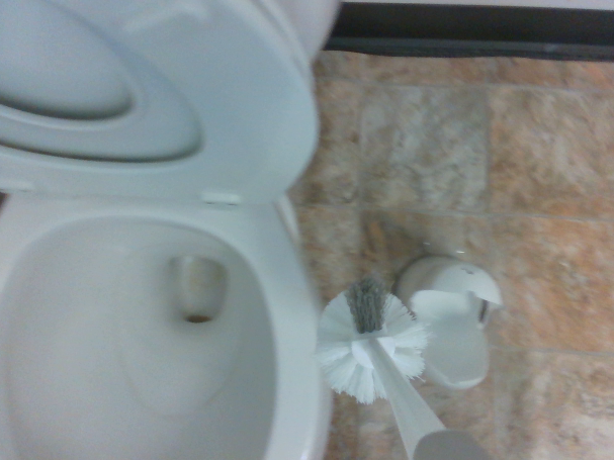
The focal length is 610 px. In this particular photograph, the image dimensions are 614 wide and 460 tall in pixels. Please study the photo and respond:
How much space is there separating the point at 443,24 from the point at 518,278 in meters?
0.400

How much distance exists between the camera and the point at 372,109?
93.7 centimetres

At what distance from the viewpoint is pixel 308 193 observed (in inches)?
36.84

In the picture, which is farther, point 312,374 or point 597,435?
point 597,435

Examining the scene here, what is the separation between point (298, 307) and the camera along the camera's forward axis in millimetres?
580

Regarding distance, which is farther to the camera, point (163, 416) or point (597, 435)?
point (597, 435)

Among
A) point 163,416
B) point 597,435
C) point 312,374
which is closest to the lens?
point 312,374

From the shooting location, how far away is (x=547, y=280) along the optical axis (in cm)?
91.1

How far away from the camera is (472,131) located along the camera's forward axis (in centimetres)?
92.8

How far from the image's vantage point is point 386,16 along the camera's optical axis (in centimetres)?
93.8

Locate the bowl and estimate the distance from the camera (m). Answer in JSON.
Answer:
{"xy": [135, 339], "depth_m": 0.761}

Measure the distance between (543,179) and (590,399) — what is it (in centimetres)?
32.7

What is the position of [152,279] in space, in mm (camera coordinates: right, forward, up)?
(-200, 799, -64)

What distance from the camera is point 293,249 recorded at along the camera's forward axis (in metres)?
0.584

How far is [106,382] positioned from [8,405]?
4.93 inches

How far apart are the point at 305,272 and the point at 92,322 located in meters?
0.298

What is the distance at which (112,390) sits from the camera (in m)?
0.716

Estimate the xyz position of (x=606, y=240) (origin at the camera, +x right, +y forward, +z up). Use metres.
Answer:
(0.441, 0.912, -0.015)
